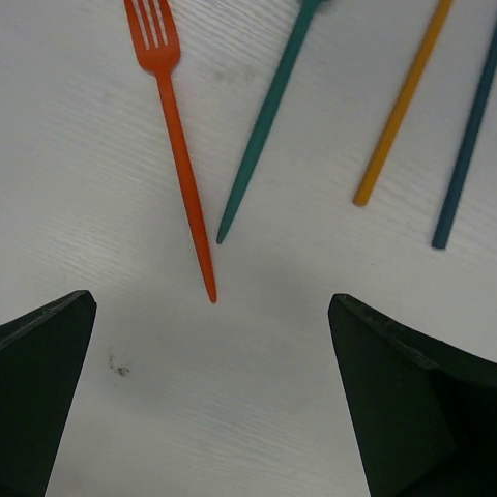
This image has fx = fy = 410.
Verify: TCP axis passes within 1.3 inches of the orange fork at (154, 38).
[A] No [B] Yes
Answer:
[A]
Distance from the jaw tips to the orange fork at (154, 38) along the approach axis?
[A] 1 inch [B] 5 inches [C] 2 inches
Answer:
[B]
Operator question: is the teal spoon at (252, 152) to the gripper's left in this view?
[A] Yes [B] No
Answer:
[B]
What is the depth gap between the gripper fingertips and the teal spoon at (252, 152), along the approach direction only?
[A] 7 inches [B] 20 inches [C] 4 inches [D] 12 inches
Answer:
[C]
